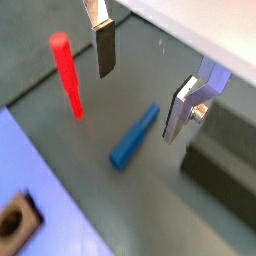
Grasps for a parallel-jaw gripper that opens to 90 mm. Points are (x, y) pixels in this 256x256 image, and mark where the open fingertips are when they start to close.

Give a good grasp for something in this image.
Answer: [[50, 75], [82, 63]]

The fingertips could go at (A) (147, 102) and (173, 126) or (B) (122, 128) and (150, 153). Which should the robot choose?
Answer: B

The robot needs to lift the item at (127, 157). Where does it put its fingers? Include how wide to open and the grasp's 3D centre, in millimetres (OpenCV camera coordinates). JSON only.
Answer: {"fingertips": [[128, 128], [148, 147]], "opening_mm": 39, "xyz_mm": [20, 9, 235]}

